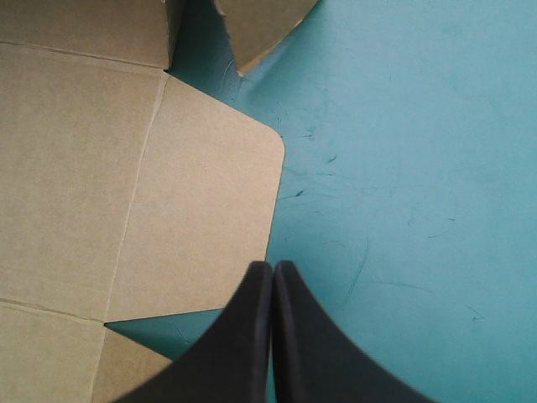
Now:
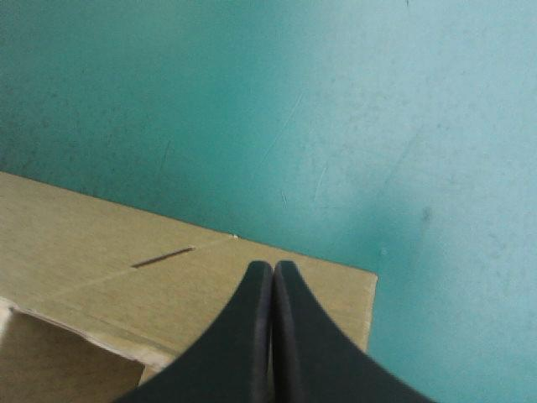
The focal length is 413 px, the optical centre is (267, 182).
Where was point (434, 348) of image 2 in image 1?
[379, 20]
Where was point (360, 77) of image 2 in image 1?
out of view
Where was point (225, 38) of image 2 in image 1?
out of view
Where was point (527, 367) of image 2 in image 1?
[454, 24]
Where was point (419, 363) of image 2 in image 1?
[367, 34]
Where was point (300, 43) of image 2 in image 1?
out of view
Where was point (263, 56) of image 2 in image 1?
out of view
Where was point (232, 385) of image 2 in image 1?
on the gripper
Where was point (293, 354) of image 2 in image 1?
on the gripper
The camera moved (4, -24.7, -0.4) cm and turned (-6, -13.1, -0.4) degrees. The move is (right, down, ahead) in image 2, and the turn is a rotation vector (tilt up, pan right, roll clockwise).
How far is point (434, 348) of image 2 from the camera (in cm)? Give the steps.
In image 1: (379, 20)
Lens distortion: small
With the camera's turn undone = (379, 20) rotated by (6, 13.1, 0.4) degrees = (500, -51)
Disparity in y = -51 - 348 = -399 px
Pixels from centre = -51 - 182 = -233 px
Depth = (focal length * move down - pixels from centre * move ahead) / disparity = (413 * (-24.7) - (-233) * (-0.4)) / (-399) = (-10201.1 - 93.2) / (-399) = -10294.3 / (-399) = 25.8 cm
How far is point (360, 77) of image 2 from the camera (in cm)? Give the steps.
In image 1: out of view, so can't triangulate
Depth by eye: about 28.3 cm
